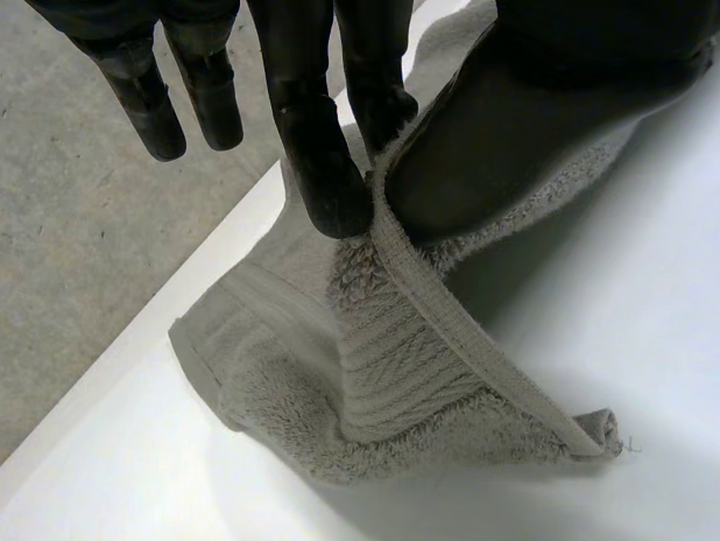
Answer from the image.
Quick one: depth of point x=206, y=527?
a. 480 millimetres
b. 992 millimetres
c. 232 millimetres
c
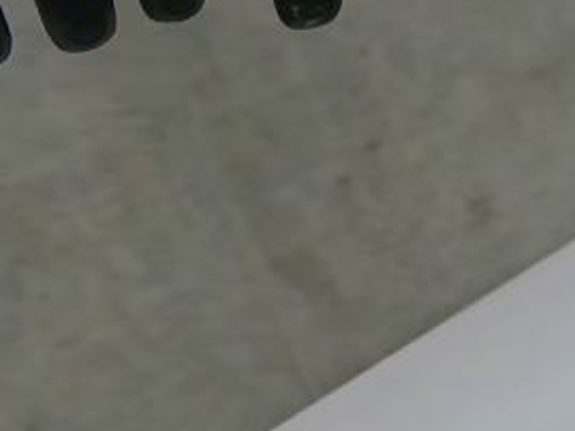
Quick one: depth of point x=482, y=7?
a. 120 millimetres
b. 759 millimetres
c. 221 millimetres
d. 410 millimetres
b
